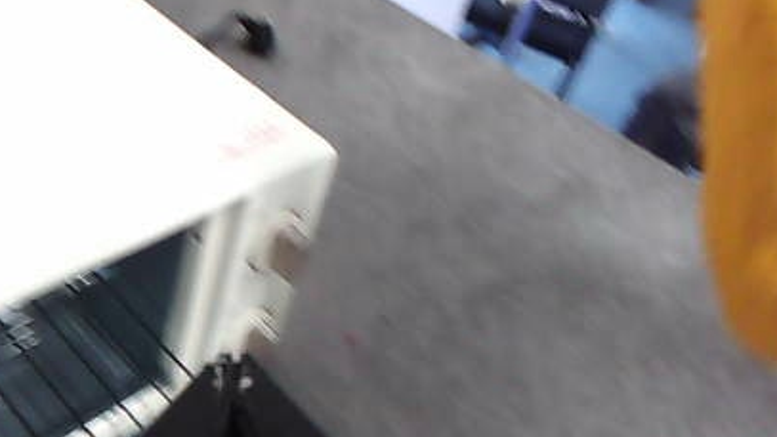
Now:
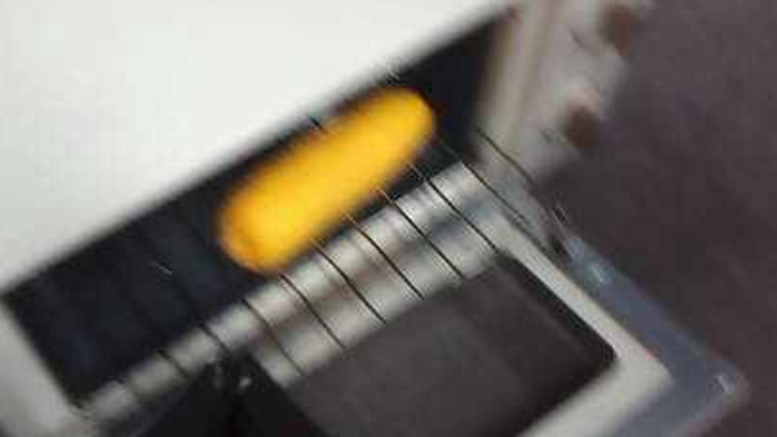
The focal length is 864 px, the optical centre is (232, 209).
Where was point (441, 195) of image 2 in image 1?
[130, 415]
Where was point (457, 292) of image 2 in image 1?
out of view
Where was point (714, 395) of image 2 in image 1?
out of view
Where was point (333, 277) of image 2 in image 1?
out of view
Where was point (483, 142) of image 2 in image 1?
[172, 362]
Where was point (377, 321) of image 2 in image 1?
out of view
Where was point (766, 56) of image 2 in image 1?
[408, 293]
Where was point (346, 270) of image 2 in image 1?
out of view
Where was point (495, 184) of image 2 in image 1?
hidden
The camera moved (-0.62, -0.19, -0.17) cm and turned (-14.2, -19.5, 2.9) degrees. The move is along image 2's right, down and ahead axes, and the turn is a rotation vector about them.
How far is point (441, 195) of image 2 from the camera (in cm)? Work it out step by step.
Match in image 1: (130, 415)
Lens distortion: small
Without the rotation = (130, 415) rotated by (14.2, 19.5, -2.9) degrees = (433, 194)
Shift in x = 433 - 441 = -8 px, too small to triangulate
Depth ≈ 49.4 cm
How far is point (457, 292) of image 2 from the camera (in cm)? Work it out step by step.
Match in image 1: out of view, so can't triangulate
Depth ≈ 49.4 cm
